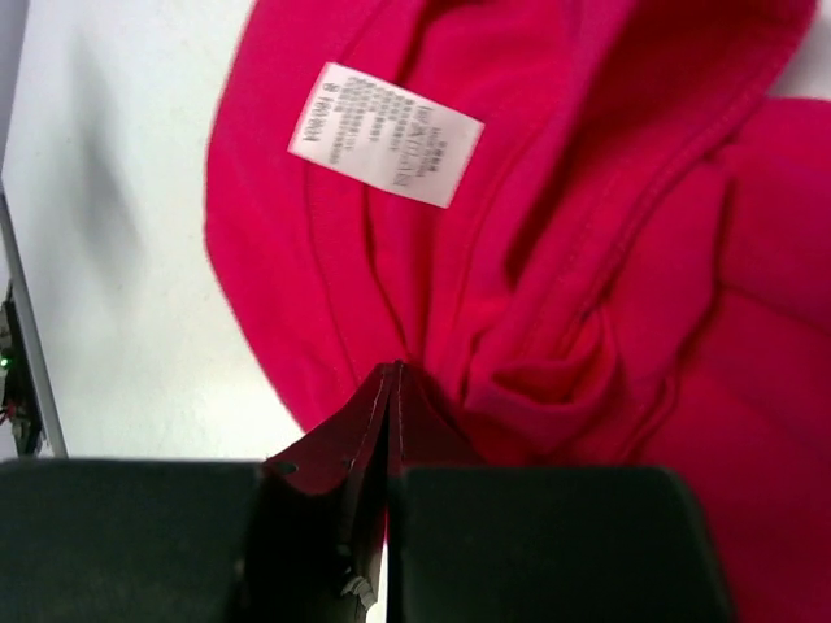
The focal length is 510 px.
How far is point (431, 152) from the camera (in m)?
0.125
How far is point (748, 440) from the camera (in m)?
0.105
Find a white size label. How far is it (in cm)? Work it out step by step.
Location: (377, 133)
Edge pixels: (306, 105), (464, 168)
Size in the image = √((464 − 306)² + (168 − 105)²) = 170 px
Real size ≈ 4.3 cm
Distance = focal length × real size ÷ size in the image = 510 × 4.3 ÷ 170 = 12.9 cm
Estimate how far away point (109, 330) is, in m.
0.395
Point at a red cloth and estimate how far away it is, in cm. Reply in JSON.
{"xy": [613, 299], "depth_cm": 11.4}
